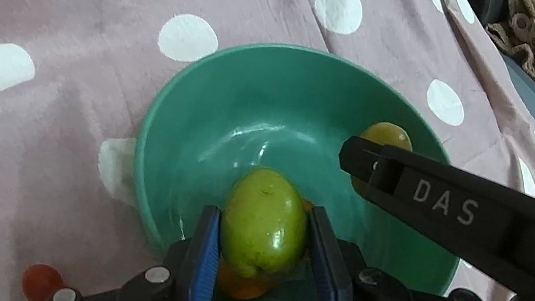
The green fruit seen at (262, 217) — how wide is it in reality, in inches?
1.2
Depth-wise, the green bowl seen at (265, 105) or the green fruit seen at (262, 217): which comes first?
green fruit
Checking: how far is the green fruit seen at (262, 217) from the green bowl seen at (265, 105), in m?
0.158
